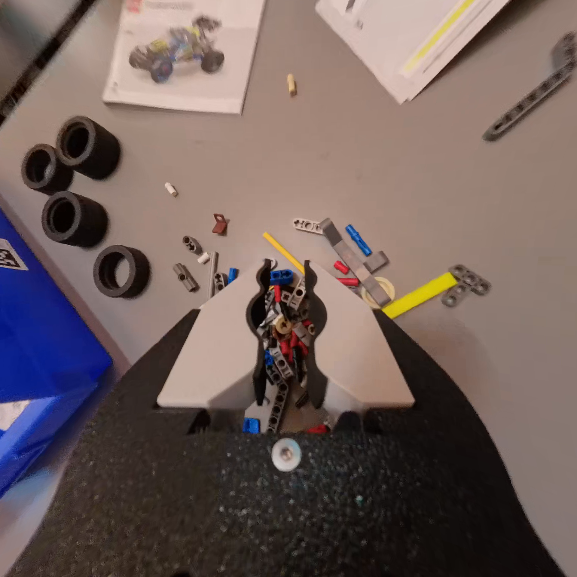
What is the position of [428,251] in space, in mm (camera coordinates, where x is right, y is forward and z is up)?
(90, 155, 24)

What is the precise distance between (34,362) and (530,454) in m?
0.30

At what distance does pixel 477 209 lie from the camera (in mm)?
150

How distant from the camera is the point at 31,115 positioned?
9.39 inches

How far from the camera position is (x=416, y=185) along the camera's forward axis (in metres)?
0.16

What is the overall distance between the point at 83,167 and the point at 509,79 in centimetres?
30.9

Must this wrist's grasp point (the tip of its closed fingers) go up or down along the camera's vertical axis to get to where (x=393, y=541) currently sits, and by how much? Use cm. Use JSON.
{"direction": "down", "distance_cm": 5.6}

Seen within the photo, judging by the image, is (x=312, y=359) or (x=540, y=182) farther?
(x=540, y=182)

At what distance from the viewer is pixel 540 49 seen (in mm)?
146

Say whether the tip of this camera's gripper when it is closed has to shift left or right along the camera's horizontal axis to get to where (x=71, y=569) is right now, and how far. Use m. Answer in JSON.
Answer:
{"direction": "left", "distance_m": 0.033}

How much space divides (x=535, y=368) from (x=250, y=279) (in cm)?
17.0

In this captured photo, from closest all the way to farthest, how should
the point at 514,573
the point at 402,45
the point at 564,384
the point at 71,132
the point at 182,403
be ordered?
the point at 514,573 → the point at 182,403 → the point at 564,384 → the point at 402,45 → the point at 71,132

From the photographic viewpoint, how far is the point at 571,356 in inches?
5.35

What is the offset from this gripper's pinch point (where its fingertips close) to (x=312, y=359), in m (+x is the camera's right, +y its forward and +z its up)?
(0.008, -0.076, -0.037)

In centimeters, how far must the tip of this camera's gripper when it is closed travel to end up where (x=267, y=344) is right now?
5.9

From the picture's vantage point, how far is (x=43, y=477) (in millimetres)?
218

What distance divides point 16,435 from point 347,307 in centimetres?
22.8

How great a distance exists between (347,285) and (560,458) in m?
0.15

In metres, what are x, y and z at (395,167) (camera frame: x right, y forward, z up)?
(0.071, 0.162, 0.081)

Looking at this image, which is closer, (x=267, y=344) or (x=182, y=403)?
(x=182, y=403)

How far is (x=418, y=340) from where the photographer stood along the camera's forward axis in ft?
0.51

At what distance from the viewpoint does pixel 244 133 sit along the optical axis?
0.616ft

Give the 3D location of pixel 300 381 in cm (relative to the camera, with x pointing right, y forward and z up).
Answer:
(0.8, 16.3, -6.3)

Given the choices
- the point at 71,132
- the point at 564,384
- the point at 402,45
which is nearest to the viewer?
the point at 564,384

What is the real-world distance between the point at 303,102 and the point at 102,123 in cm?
18.4

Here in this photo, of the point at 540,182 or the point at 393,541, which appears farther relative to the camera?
the point at 540,182

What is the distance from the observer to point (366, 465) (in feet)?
0.16
